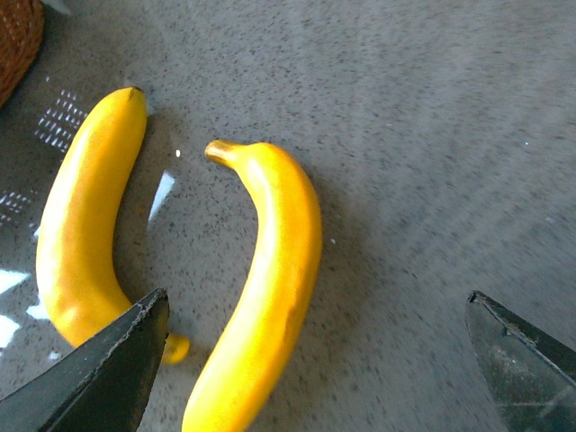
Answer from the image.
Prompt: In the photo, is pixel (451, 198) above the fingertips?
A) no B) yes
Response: B)

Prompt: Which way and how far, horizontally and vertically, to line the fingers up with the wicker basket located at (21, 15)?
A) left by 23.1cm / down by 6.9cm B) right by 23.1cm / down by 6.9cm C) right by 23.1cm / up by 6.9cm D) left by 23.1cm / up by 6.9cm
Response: D)

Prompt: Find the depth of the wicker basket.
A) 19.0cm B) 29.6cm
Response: B)

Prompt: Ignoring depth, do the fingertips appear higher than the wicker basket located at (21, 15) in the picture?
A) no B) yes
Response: A)

